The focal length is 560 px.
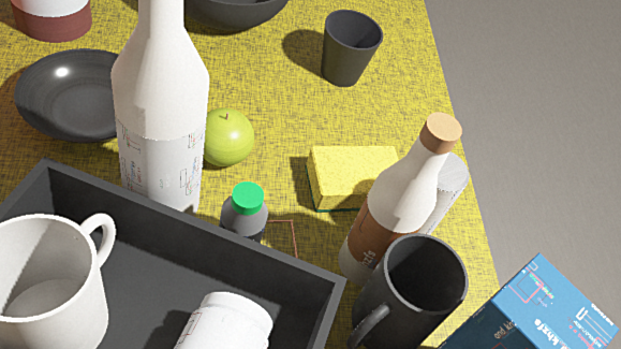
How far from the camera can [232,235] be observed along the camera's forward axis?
520 mm

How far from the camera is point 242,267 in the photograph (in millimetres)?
548

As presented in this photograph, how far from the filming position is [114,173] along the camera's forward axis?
62.2 centimetres

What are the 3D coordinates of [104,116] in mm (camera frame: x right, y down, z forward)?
(-235, -66, 660)

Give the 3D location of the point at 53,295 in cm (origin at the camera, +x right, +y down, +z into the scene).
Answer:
(-23.3, 11.1, 52.5)

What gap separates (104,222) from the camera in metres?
0.49

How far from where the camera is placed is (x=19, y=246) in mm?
471

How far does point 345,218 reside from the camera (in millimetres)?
648

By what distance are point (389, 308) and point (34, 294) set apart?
32.0cm

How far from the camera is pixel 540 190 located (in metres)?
1.72

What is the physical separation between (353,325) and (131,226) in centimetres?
24.2

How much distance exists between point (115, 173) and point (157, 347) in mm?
203

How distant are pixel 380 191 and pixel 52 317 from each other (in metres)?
0.28

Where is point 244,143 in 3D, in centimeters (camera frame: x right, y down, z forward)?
(-7.3, -3.4, 62.2)

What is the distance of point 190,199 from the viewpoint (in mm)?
570

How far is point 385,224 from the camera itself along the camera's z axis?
0.51 meters
